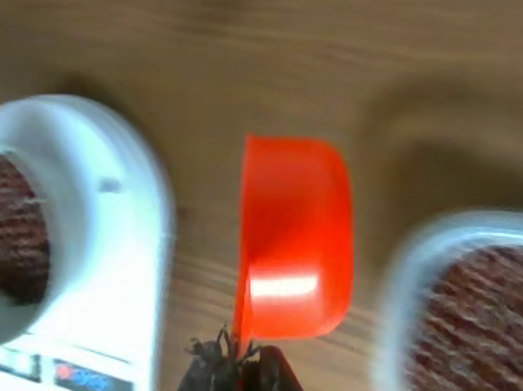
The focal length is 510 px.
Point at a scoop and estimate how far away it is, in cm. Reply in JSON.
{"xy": [296, 246], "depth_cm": 11.9}
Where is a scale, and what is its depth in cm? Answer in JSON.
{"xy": [74, 368], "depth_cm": 34.5}
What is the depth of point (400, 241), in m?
0.29
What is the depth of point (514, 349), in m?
0.23
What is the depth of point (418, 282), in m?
0.22
